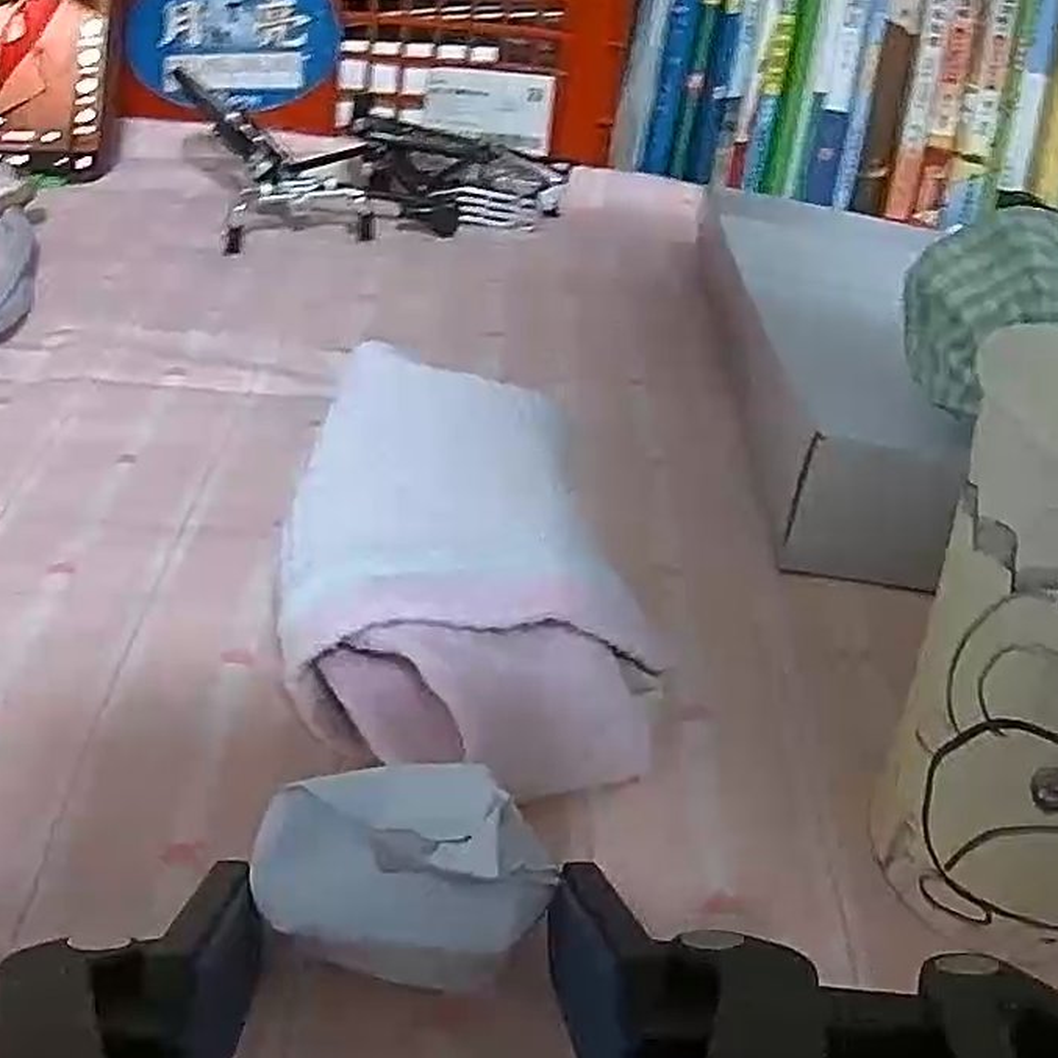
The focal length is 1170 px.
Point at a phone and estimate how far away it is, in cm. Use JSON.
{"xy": [39, 7], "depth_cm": 44.8}
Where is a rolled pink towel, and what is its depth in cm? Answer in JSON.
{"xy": [466, 594], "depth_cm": 18.3}
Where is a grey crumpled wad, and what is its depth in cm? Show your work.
Location: (403, 874)
Edges: (403, 764), (403, 985)
Apparent size = 985 - 764 = 221 px
True size ~ 2.6 cm
Depth = focal length * true size / apparent size = 1170 * 2.6 / 221 = 13.8 cm
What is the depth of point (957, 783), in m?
0.169
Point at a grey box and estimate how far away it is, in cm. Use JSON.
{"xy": [843, 374], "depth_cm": 36.0}
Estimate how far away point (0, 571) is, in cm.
23.7
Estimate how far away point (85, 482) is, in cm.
26.9
